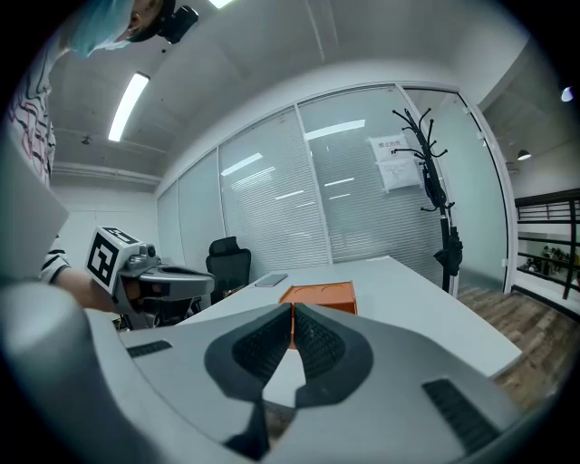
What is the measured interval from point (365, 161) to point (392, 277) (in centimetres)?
92.0

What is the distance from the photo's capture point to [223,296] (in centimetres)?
118.8

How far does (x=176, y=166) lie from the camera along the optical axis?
1939mm

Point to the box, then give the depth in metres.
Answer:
(319,295), 0.436 metres

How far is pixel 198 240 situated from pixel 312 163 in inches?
67.57

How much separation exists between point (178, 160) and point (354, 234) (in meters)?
3.063

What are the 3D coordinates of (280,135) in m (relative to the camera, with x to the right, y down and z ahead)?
(-0.112, -0.997, 1.217)

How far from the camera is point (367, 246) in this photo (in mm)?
1015

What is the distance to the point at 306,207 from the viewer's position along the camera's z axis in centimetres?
115.8

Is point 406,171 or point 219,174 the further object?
point 219,174

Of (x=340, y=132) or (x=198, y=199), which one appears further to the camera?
(x=198, y=199)

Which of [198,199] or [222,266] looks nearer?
[222,266]

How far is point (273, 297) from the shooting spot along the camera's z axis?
25.92 inches

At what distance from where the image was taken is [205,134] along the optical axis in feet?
5.383

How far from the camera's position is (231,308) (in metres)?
0.578

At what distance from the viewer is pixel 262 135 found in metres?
1.289

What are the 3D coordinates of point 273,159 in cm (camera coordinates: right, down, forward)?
(-18.1, -73.6, 125.0)

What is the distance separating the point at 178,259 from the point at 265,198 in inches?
78.29
